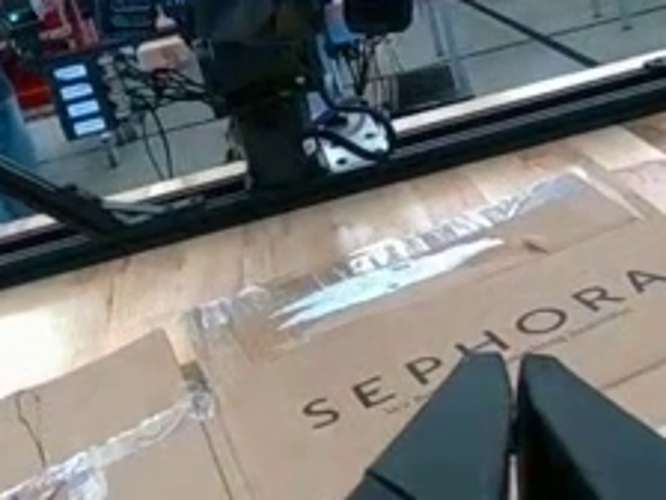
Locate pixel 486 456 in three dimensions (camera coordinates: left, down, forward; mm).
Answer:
(-12, 16, 77)

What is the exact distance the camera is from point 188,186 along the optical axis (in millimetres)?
819

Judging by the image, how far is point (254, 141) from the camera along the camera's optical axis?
0.753 meters

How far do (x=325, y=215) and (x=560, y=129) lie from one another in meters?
0.200

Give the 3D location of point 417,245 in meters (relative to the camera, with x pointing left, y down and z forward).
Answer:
(-0.054, -0.003, 0.604)

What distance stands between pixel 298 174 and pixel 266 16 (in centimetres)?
23.3

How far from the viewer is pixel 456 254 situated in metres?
0.559

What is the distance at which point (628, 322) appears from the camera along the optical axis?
16.66 inches

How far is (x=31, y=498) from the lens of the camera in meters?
0.422

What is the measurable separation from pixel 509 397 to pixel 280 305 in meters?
0.453

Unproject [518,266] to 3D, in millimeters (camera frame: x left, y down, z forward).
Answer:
(-101, 9, 517)

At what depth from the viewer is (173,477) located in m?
0.406

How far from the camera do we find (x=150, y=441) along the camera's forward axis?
17.33 inches

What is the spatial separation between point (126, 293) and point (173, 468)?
0.291 meters

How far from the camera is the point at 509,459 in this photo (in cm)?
8.2

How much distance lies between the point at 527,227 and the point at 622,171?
11.9 cm

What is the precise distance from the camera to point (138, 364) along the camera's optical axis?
0.515 metres

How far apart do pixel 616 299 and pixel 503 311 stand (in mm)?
54
